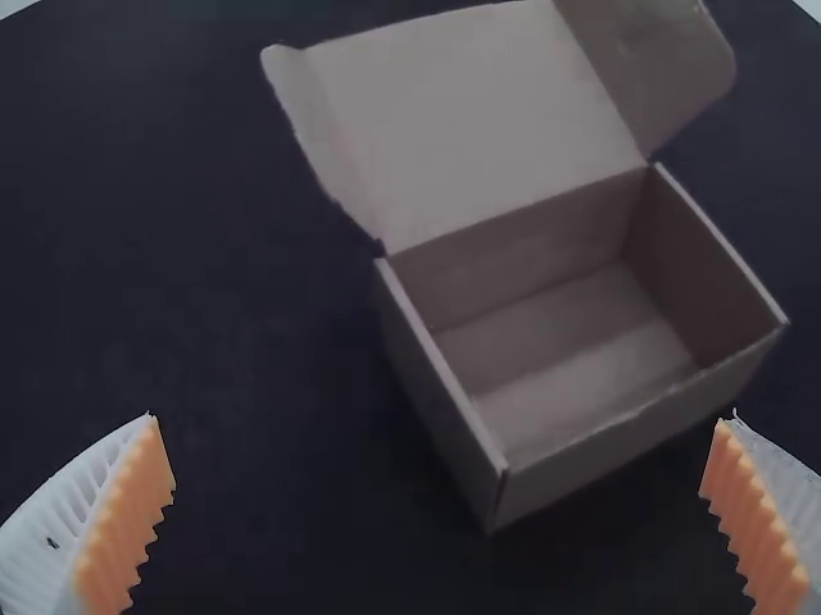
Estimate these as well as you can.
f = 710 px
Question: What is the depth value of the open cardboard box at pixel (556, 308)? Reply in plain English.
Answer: Close to 17.2 inches.

